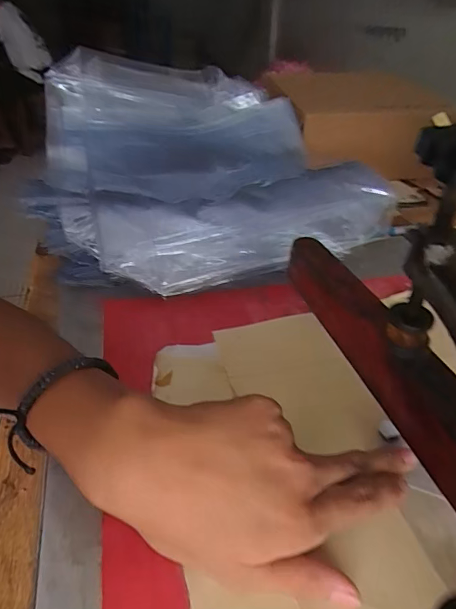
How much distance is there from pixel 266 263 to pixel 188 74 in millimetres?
380

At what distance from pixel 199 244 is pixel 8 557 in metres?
0.254

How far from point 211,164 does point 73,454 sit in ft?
1.218

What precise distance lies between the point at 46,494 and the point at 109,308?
17.3 centimetres

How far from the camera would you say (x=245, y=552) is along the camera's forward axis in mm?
179

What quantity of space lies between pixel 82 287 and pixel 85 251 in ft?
0.114

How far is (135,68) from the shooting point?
0.565 meters

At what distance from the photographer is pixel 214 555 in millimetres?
178

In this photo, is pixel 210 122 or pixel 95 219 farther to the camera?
pixel 210 122

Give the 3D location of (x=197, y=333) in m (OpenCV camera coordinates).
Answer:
(-0.026, 0.025, 0.339)

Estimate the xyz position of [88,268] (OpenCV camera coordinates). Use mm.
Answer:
(-132, -35, 380)

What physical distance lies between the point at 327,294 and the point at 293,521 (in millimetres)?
137

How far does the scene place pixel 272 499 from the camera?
0.598ft

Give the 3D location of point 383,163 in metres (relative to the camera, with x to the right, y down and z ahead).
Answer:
(0.231, -0.209, 0.591)

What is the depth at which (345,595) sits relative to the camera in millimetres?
187

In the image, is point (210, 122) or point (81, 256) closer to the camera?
point (81, 256)

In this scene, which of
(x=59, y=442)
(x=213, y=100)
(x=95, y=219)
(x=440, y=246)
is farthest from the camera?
(x=213, y=100)

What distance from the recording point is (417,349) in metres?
0.200

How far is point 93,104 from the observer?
1.788ft

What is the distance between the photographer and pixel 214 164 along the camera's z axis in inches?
18.45

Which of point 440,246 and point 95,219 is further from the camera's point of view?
point 95,219

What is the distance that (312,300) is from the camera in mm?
279

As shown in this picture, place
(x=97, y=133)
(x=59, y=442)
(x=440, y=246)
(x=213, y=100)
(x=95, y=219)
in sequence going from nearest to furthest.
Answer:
1. (x=440, y=246)
2. (x=59, y=442)
3. (x=95, y=219)
4. (x=97, y=133)
5. (x=213, y=100)
